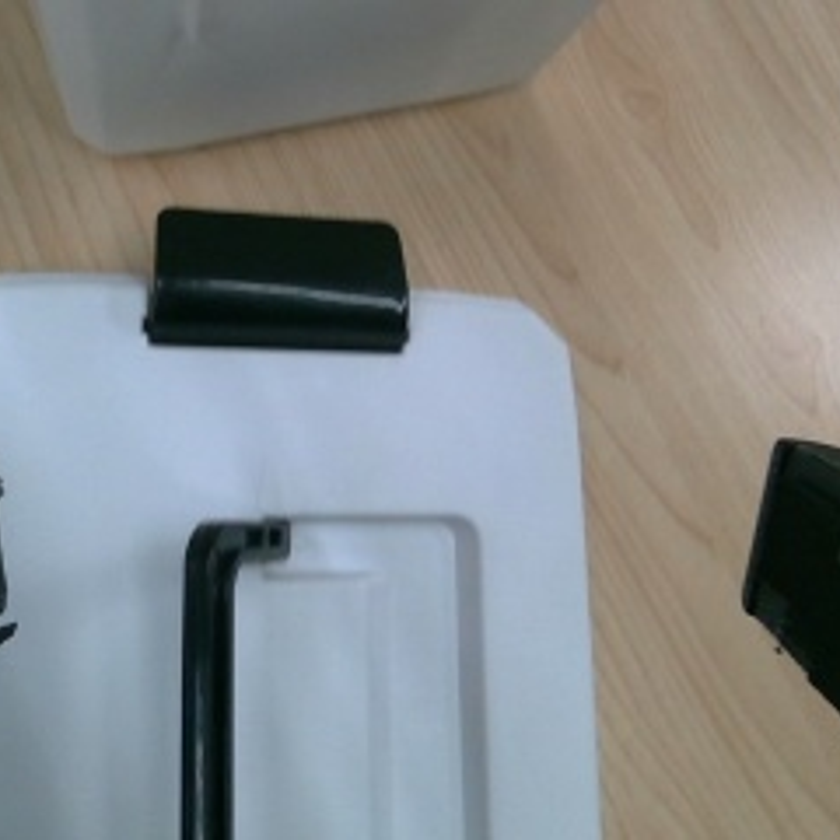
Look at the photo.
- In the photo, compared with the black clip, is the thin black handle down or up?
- Down.
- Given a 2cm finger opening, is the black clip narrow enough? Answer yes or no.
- No.
